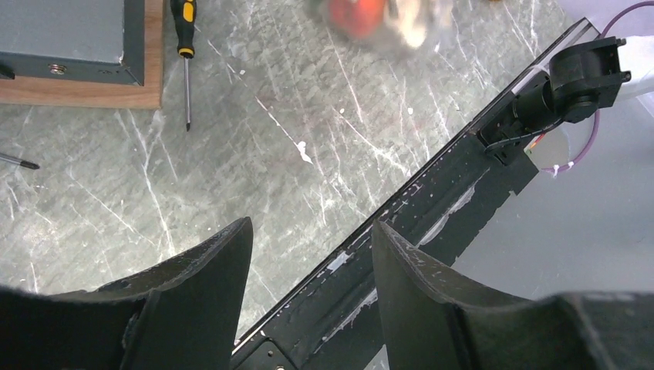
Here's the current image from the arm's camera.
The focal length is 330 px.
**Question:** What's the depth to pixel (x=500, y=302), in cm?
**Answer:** 6.3 cm

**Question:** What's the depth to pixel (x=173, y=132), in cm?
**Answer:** 40.0 cm

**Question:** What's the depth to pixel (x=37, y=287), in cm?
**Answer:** 33.3 cm

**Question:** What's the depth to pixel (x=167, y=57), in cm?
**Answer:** 41.7 cm

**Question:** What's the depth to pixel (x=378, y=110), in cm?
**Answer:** 47.9 cm

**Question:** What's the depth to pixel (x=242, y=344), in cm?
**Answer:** 36.7 cm

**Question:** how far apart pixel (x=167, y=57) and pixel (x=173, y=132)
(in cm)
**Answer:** 10.0 cm

